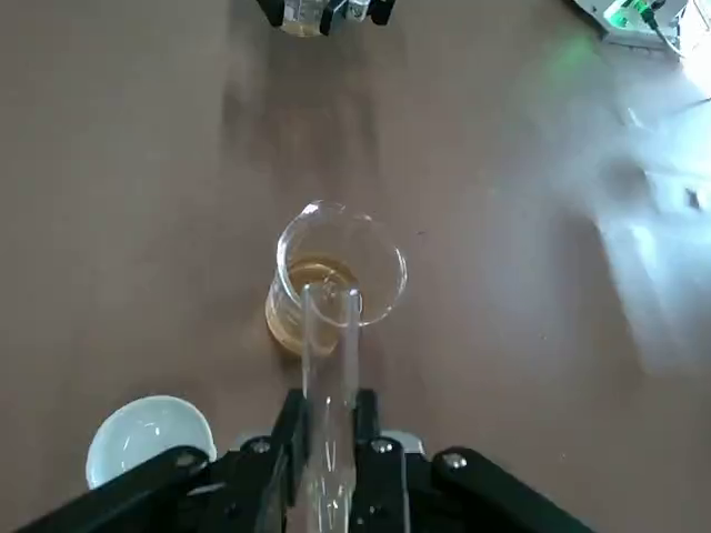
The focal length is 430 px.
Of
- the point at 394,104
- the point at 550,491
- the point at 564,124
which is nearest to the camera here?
the point at 550,491

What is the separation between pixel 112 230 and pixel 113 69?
0.16 metres

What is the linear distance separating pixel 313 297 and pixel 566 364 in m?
0.33

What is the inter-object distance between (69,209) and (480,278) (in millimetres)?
341

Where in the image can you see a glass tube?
(330, 355)

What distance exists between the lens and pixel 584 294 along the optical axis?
0.44 meters

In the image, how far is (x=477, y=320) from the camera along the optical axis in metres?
0.38

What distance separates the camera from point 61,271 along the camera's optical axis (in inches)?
11.51

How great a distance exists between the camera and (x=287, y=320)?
29.6 centimetres

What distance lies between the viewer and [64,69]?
35.2cm

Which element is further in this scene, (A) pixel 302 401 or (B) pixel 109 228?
(B) pixel 109 228

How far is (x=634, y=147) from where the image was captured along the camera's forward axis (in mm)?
569

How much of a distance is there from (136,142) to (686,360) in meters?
0.57

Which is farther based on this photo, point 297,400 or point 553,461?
point 553,461

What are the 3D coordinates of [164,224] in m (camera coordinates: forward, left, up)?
(0.328, 0.147, 0.037)

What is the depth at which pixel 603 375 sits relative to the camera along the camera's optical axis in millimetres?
404

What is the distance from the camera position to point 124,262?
308 mm

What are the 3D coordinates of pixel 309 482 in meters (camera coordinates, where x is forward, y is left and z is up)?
(0.146, 0.016, -0.071)
